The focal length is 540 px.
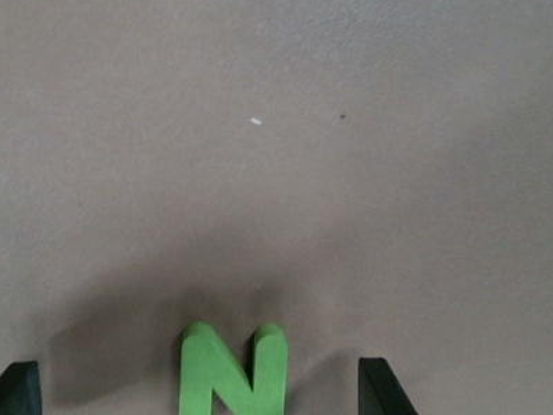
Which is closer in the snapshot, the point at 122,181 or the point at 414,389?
the point at 122,181

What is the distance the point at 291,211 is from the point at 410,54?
56mm

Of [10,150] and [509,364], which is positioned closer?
[10,150]

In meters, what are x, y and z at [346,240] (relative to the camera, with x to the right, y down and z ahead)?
(0.020, 0.009, 0.159)

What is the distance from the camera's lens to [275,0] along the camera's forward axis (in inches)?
5.73

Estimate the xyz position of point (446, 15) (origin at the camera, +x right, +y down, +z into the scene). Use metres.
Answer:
(0.048, -0.054, 0.152)

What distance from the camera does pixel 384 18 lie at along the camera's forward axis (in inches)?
5.90

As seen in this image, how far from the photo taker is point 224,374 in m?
0.15

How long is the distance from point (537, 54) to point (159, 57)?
0.11 meters

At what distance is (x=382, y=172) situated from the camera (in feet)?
0.52

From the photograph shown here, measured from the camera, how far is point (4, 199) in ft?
0.48

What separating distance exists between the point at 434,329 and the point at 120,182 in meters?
0.10

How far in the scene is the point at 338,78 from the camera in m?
0.15

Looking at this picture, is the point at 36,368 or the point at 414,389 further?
the point at 414,389

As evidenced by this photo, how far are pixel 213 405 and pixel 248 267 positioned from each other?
4.4 cm

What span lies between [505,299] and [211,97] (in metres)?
0.10

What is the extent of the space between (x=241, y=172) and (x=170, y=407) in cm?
7.3

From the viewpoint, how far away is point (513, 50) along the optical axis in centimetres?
15.6

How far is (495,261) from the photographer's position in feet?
0.54

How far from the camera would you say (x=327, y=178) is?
0.15m

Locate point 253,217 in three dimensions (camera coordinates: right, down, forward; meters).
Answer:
(-0.007, 0.003, 0.155)
